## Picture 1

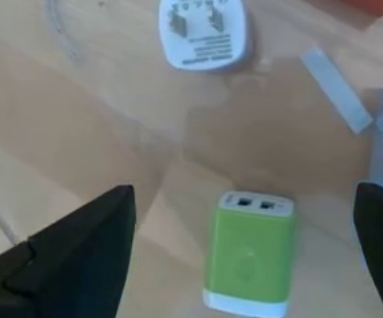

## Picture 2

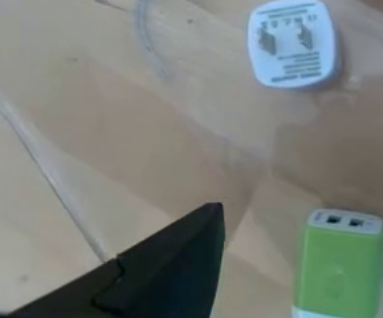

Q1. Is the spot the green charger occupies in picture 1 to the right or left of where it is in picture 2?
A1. left

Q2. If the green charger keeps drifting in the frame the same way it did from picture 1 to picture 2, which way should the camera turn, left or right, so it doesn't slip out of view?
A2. right

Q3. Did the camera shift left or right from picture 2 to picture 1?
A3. right

